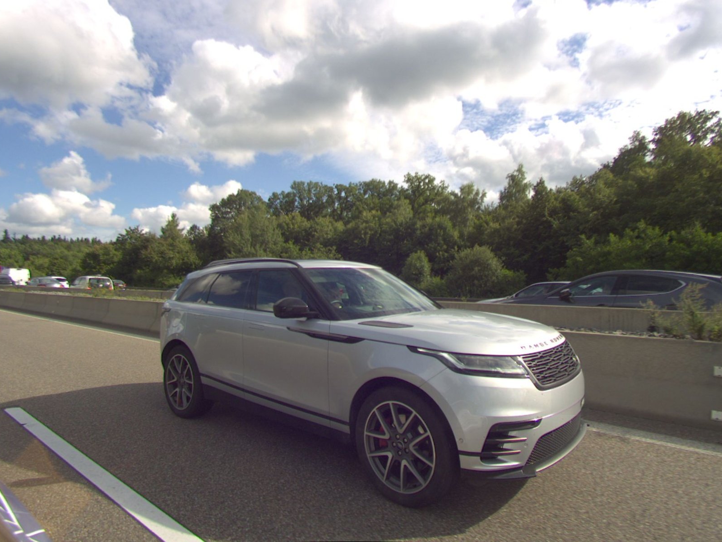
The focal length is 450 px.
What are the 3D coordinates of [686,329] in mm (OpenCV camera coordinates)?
(3520, 609, 4911)

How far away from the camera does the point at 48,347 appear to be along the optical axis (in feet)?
32.4

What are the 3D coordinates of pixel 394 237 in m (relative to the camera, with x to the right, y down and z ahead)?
(4.21, -4.10, 57.28)

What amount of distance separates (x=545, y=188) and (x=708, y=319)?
43600mm

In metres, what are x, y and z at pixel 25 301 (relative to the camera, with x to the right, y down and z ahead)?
(-16.11, 1.42, 21.43)

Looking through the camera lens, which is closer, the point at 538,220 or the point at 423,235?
the point at 538,220

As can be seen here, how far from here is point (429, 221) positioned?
55159mm

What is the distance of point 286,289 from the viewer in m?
6.24

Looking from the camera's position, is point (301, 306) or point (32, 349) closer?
point (301, 306)

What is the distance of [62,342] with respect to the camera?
35.0 ft

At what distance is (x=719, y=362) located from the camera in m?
4.49

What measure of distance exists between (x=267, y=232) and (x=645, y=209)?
1688 inches

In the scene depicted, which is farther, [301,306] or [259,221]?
[259,221]

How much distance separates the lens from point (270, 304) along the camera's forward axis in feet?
16.9

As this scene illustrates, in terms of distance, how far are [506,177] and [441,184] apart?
22286 mm

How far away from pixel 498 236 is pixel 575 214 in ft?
24.4

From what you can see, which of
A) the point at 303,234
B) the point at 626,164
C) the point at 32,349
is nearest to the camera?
the point at 32,349

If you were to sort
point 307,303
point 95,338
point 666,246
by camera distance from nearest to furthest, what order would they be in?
point 307,303, point 95,338, point 666,246

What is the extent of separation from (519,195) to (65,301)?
5185cm

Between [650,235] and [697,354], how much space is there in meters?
30.0

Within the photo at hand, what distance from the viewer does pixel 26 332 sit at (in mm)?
12914

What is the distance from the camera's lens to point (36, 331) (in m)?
13.1

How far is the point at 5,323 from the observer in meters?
15.7
